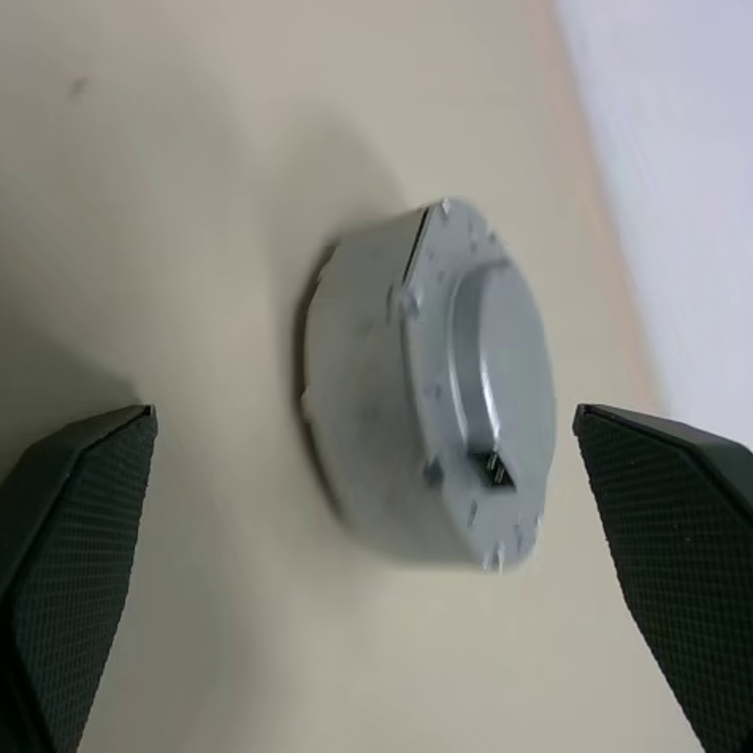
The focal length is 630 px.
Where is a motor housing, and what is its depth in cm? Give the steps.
Position in the image: (355, 405)
Endpoints: (423, 561), (436, 201)
Size in pixels = √((436 − 423)² + (561 − 201)²) = 360 px
Physical size ≈ 7.8 cm
Distance = focal length × physical size ÷ size in pixels = 630 × 7.8 ÷ 360 = 13.7 cm
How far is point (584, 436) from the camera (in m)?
0.102
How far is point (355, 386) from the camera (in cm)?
12.9
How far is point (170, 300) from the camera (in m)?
0.114
